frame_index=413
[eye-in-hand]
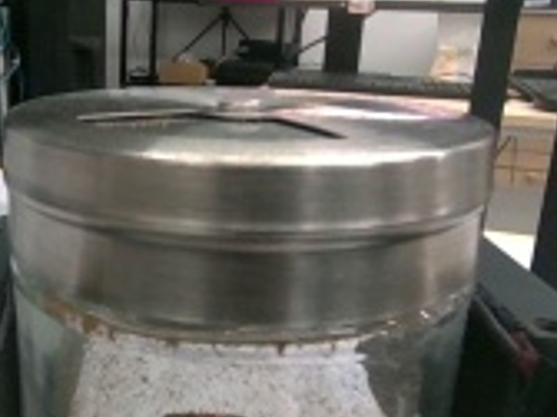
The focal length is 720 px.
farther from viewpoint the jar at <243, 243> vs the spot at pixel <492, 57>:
The spot at pixel <492, 57>.
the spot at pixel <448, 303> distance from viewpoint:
6.6 cm.
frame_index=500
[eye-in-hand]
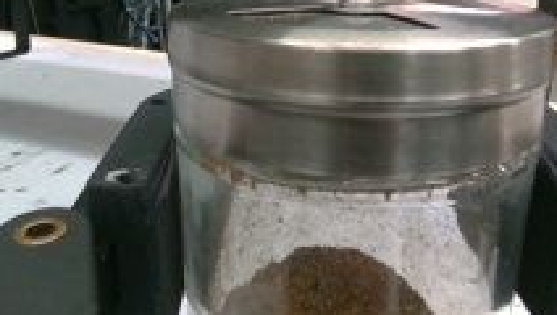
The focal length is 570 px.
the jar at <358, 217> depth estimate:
5.7 cm.
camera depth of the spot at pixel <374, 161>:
5.5 cm.
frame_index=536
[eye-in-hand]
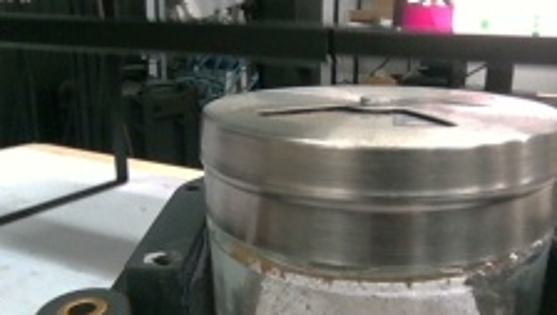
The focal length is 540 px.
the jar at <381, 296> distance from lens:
5.5 cm.
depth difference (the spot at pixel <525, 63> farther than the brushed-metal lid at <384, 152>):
10.6 cm.
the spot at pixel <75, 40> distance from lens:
23.9 cm.
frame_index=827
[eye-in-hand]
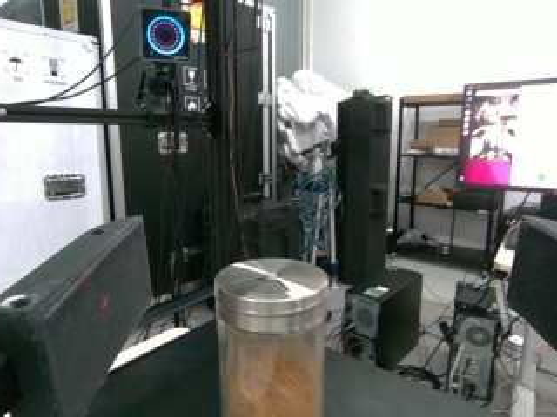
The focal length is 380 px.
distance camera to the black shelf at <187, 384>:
48.2 cm.
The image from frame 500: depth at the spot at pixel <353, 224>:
5.7 cm.
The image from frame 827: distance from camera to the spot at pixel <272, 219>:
189.0 cm.
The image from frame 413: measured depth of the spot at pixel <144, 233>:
5.3 cm.
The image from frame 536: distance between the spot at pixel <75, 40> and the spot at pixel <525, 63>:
18.1 cm.
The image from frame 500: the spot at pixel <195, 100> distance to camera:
6.2 cm.
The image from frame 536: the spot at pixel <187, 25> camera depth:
21.0 cm.
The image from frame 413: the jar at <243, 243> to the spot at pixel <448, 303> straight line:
2.3 cm.
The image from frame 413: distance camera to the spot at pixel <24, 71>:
235.5 cm.
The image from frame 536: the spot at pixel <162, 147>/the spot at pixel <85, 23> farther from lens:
The spot at pixel <162, 147>.
